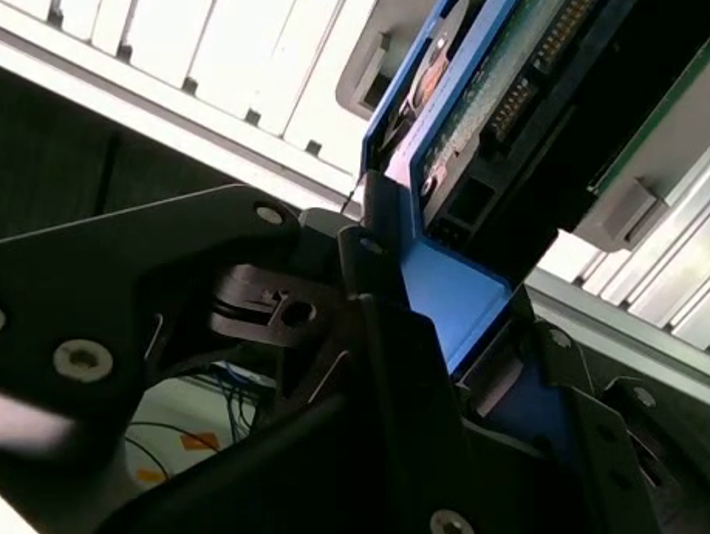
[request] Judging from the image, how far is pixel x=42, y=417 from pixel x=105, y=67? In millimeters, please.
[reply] Approx. 343 mm
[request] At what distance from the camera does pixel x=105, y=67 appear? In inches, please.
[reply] Approx. 14.2 in
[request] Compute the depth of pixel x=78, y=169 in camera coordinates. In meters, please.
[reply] Approx. 1.294 m
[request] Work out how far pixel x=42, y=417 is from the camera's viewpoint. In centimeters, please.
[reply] Approx. 6.4 cm
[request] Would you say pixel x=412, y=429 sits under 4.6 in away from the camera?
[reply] Yes
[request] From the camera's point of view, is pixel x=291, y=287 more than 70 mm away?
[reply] Yes
